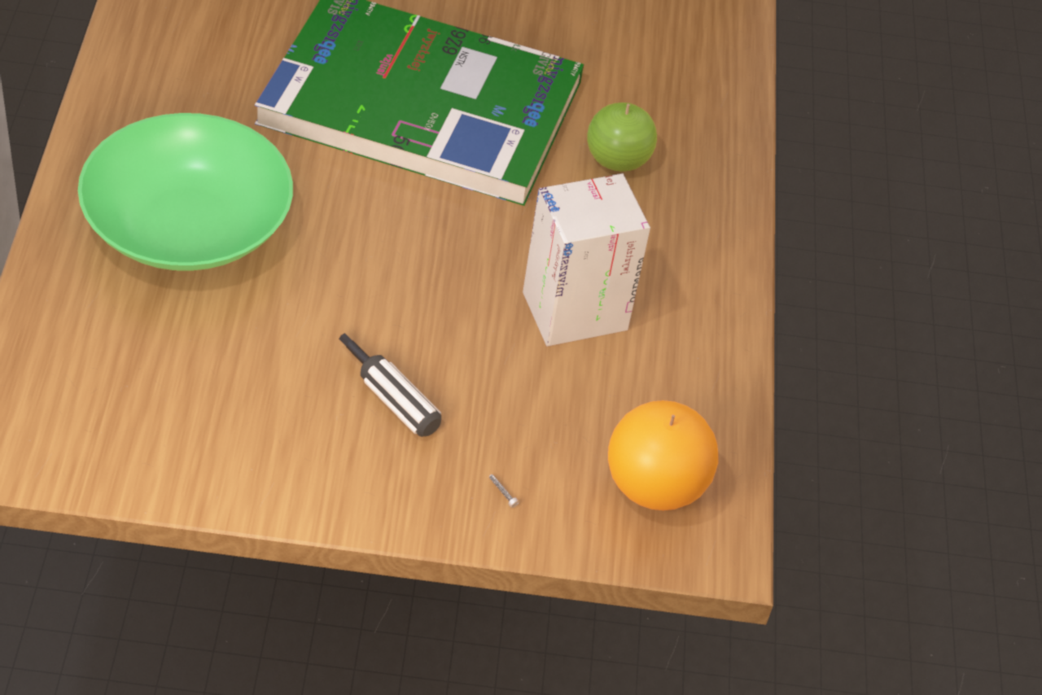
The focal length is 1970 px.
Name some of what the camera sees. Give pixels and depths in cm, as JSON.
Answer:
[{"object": "bowl", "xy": [186, 190], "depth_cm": 165.2}, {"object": "book", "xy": [422, 96], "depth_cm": 172.7}]

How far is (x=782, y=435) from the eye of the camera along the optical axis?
244.3 cm

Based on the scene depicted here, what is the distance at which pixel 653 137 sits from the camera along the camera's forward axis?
1.70 meters

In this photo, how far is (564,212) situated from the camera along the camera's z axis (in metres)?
1.51

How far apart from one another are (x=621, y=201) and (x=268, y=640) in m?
0.87

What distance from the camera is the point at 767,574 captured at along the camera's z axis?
1468 millimetres

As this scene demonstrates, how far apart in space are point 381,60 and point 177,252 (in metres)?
0.28

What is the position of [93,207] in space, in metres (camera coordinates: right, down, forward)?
(-0.347, -0.114, 1.598)

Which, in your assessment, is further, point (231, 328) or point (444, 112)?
point (444, 112)

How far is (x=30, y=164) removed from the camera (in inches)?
102.69

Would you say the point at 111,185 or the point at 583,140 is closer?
the point at 111,185

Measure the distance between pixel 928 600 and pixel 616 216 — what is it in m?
0.97

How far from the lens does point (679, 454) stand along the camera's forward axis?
1442 millimetres

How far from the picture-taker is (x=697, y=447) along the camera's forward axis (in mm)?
1449

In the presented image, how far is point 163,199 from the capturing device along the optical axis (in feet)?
5.39

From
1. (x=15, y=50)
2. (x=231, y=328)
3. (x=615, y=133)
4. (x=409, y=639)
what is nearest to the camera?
(x=231, y=328)

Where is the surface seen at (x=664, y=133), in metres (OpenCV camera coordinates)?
(0.129, -0.192, 1.762)

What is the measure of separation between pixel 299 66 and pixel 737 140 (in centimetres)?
39.6
